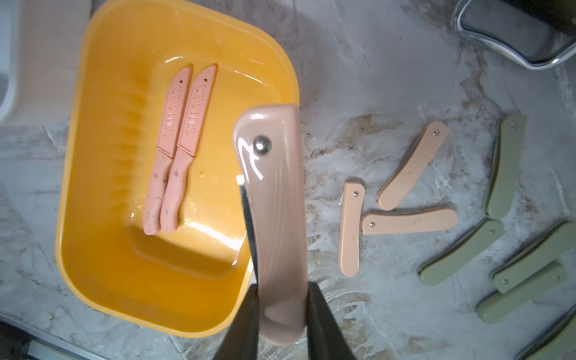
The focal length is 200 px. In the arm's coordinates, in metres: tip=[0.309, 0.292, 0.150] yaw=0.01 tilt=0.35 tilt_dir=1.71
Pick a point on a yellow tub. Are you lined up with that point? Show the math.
Yellow tub: pixel (169, 281)
Where the gripper would land: (285, 294)
Gap right in the image: about -0.123 m
Gap up in the image: about -0.060 m, after correcting for the viewing angle (in raw pixels, the point is above the landing spot)
Image right, in the arm's axes = (cos(yaw), sin(yaw)) = (cos(0.01), sin(0.01)) = (1.000, 0.010)
Image up, in the arm's axes = (-sin(yaw), cos(yaw)) = (-0.010, 1.000)
Move = gap right * image right + gap up * image up = -0.123 * (1.000, 0.010) + (-0.060) * (-0.010, 1.000) = (-0.122, -0.061) m
Goal = tip + move = (0.309, 0.292) + (-0.122, -0.061) = (0.187, 0.231) m
Distance to move = sqrt((-0.122)^2 + (-0.061)^2) = 0.136 m
Lined up (within 0.02 m)? 0.136 >= 0.02, so no
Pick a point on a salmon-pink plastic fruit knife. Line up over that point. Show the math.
Salmon-pink plastic fruit knife: pixel (172, 113)
Where the gripper would land: (285, 294)
Gap right in the image: about -0.120 m
Gap up in the image: about 0.099 m
Image right, in the arm's axes = (cos(yaw), sin(yaw)) = (cos(0.01), sin(0.01)) = (1.000, 0.010)
Image up, in the arm's axes = (-sin(yaw), cos(yaw)) = (-0.010, 1.000)
Move = gap right * image right + gap up * image up = -0.120 * (1.000, 0.010) + 0.099 * (-0.010, 1.000) = (-0.121, 0.098) m
Goal = tip + move = (0.309, 0.292) + (-0.121, 0.098) = (0.188, 0.390) m
Distance to move = sqrt((-0.121)^2 + 0.098^2) = 0.156 m
Lined up to begin with (within 0.02 m)? 0.156 >= 0.02, so no
